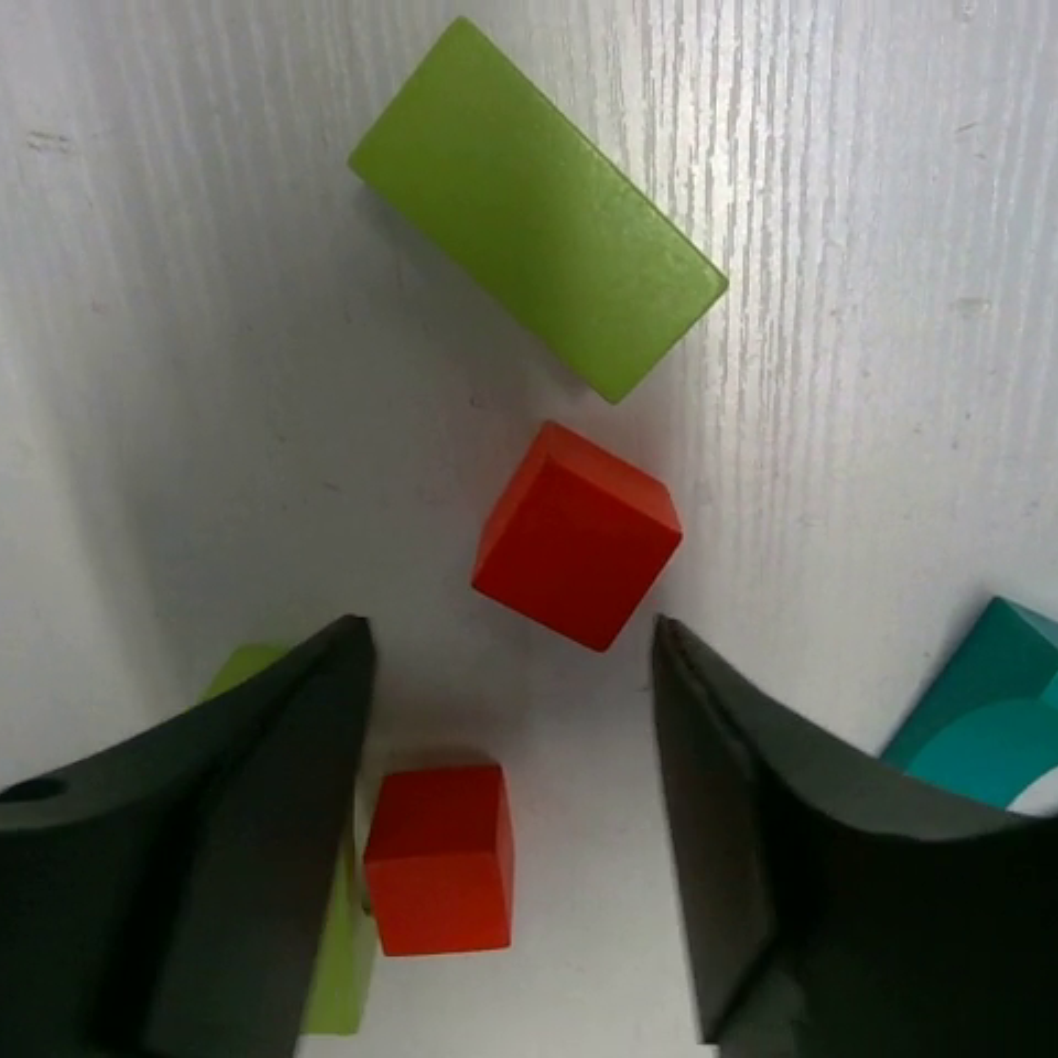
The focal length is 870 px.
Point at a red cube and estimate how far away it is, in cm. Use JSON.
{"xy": [583, 530], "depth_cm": 13.3}
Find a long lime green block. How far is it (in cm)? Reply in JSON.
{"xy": [349, 946], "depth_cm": 16.4}
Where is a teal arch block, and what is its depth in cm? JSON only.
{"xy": [1028, 699], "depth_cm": 14.7}
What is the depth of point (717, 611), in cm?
16.5
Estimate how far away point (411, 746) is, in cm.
17.6
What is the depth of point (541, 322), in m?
0.121
